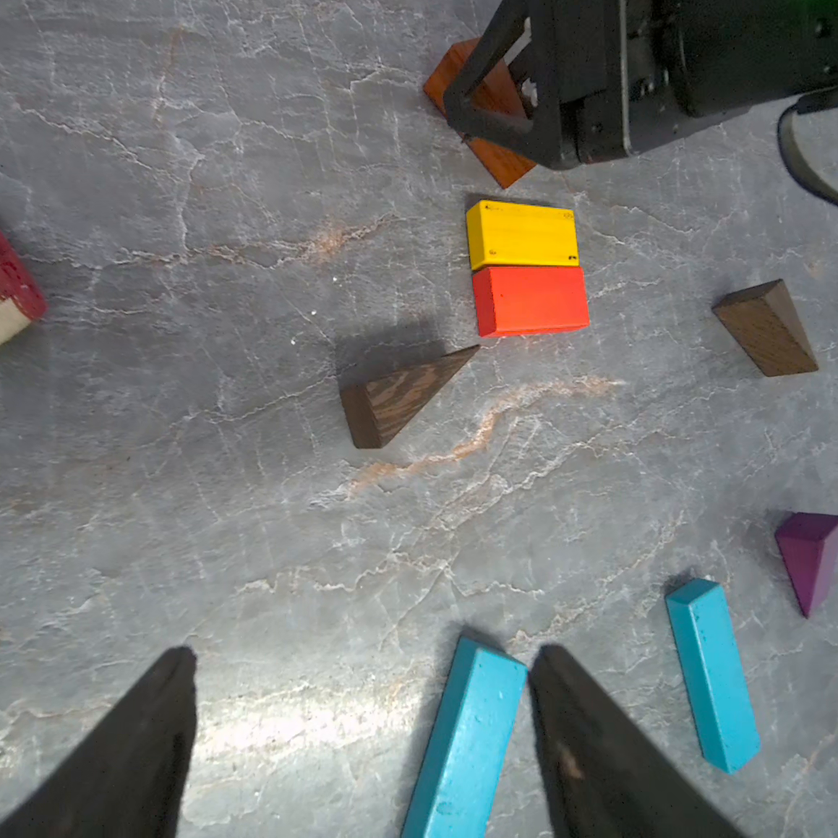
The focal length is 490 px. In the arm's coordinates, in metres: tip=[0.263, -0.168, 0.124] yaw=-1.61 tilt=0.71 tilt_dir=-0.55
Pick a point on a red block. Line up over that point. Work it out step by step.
Red block: at (529, 301)
Where the gripper would land: (248, 569)
Error right in the picture ≈ 0.131 m
Error up in the picture ≈ 0.113 m
Picture right, in the arm's axes = (cos(yaw), sin(yaw)) = (cos(-1.61), sin(-1.61)) = (-0.039, -0.999)
Picture up, in the arm's axes = (-sin(yaw), cos(yaw)) = (0.999, -0.039)
Move = error right × picture right + error up × picture up = 0.131 × (-0.039, -0.999) + 0.113 × (0.999, -0.039) = (0.108, -0.135) m
New position = tip + move = (0.263, -0.168) + (0.108, -0.135) = (0.371, -0.303) m
Length of the move = √(0.108² + (-0.135)²) = 0.173 m
Lined up before moving (within 0.02 m)? 0.173 ≥ 0.02, so no
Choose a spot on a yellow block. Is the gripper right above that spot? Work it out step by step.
Yellow block: at (522, 234)
Where the gripper would land: (248, 569)
Error right in the picture ≈ 0.127 m
Error up in the picture ≈ 0.146 m
Picture right, in the arm's axes = (cos(yaw), sin(yaw)) = (cos(-1.61), sin(-1.61)) = (-0.039, -0.999)
Picture up, in the arm's axes = (-sin(yaw), cos(yaw)) = (0.999, -0.039)
Move = error right × picture right + error up × picture up = 0.127 × (-0.039, -0.999) + 0.146 × (0.999, -0.039) = (0.141, -0.133) m
New position = tip + move = (0.263, -0.168) + (0.141, -0.133) = (0.404, -0.301) m
Length of the move = √(0.141² + (-0.133)²) = 0.194 m
Lined up (within 0.02 m)? 0.194 ≥ 0.02, so no
